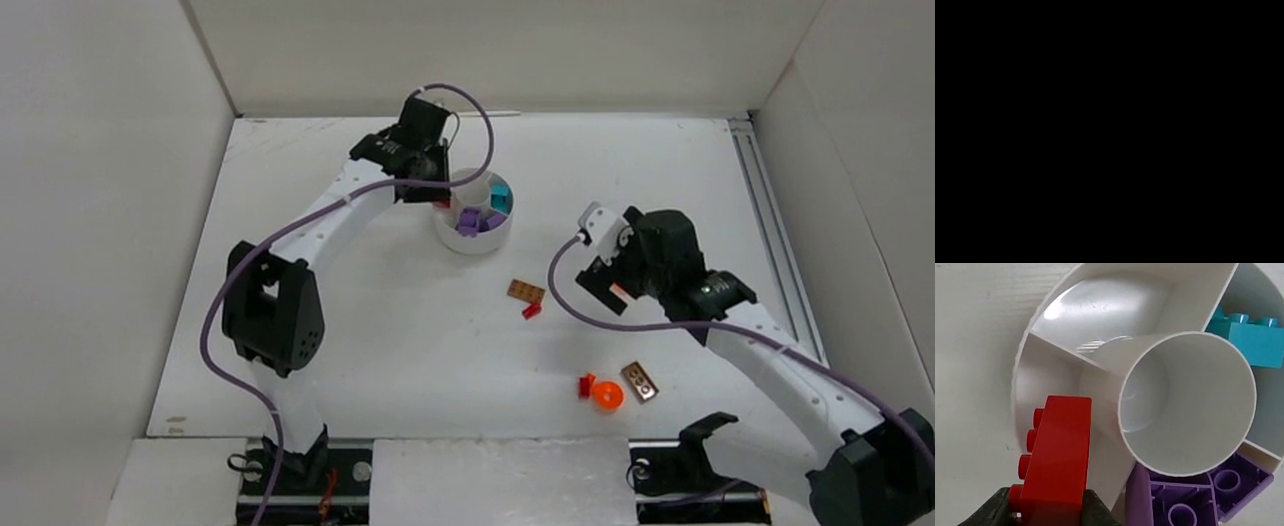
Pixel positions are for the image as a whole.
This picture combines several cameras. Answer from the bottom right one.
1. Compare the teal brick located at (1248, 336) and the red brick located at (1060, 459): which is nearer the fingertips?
red brick
